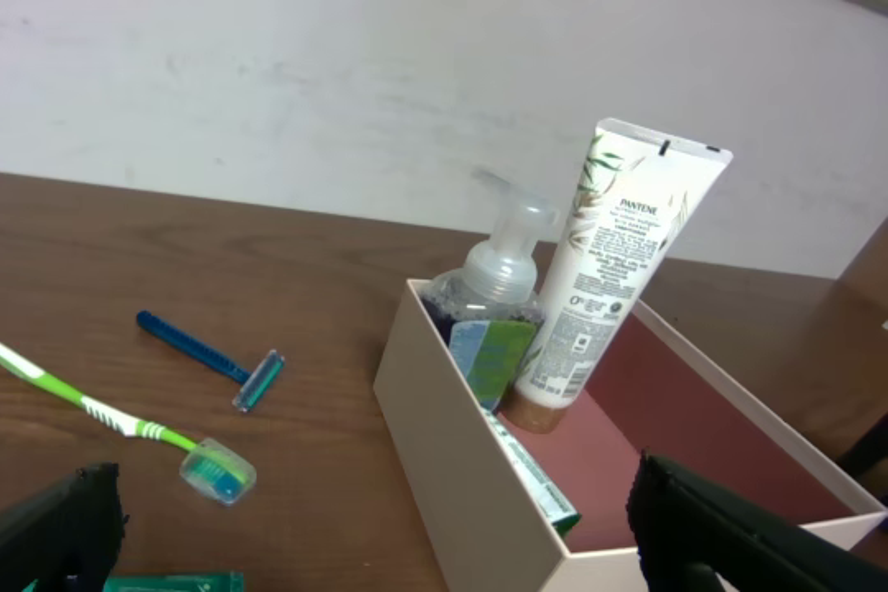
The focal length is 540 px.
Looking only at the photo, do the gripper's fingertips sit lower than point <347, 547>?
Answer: No.
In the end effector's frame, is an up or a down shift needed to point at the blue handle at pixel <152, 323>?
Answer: Go down.
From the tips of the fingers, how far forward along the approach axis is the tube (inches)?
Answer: 9.1 inches along the approach axis.
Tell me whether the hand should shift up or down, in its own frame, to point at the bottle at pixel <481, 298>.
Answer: You'd move down.
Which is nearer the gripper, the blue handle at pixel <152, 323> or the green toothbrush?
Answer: Should be the green toothbrush.
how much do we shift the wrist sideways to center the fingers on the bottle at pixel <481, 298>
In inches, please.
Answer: About 2.6 inches right, I think.
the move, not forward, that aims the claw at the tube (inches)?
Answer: 6.4 inches right and 0.1 inches up.
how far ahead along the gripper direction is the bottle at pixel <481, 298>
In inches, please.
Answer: Close to 8.1 inches.
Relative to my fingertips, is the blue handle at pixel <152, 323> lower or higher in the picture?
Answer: In the picture, the blue handle at pixel <152, 323> appears higher than the fingertips.
